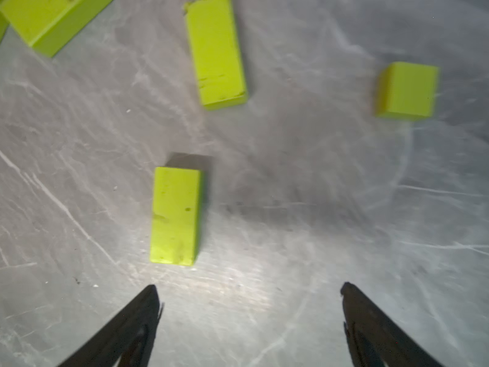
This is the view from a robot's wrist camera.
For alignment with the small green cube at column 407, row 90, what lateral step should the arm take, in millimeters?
100 millimeters right.
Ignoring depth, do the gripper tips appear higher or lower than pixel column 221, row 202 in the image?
Lower.
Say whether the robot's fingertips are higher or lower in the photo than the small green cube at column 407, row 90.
Lower.
